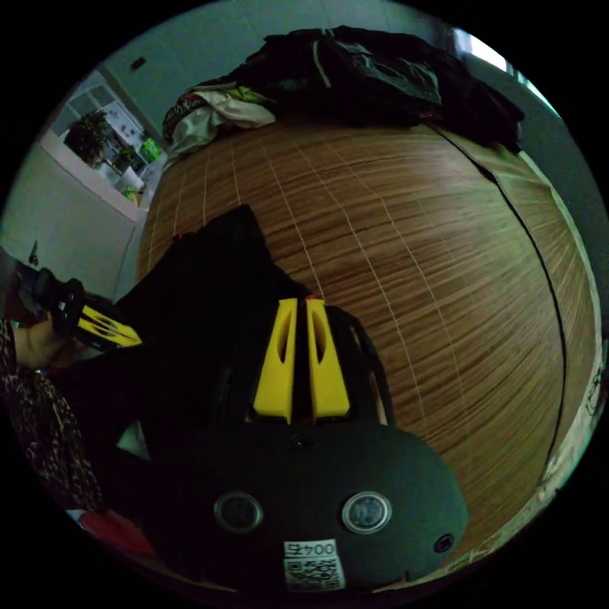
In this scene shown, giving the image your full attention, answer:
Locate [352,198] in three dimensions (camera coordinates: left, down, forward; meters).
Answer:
(-0.059, -0.141, 0.198)

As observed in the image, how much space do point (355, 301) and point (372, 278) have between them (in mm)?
31

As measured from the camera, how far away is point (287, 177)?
0.23 m

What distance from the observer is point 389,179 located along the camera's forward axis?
19.6 cm

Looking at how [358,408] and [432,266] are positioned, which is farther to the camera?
[432,266]

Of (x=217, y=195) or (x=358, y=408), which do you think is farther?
(x=217, y=195)

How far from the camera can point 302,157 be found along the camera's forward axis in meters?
0.23

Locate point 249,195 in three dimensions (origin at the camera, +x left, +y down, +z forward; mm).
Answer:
(86, -173, 229)

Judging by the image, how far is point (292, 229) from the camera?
0.20 m

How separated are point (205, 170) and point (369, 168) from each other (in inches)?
13.35

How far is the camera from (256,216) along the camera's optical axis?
21.5 cm

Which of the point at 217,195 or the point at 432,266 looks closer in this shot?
the point at 432,266

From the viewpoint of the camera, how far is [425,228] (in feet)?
0.57

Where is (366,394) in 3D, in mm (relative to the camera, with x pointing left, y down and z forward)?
(-24, 34, 64)

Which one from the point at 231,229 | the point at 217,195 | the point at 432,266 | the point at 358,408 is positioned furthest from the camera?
the point at 217,195

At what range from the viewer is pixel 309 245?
0.19 metres

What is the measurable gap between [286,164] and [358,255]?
0.684 feet

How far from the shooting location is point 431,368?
14.4 centimetres

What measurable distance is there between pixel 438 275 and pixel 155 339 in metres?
0.36

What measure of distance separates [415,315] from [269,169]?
0.31 meters

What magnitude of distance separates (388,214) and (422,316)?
0.13m

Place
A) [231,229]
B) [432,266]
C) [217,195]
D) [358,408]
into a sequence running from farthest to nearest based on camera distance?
[217,195] → [231,229] → [432,266] → [358,408]

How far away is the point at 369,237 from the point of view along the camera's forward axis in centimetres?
18.3
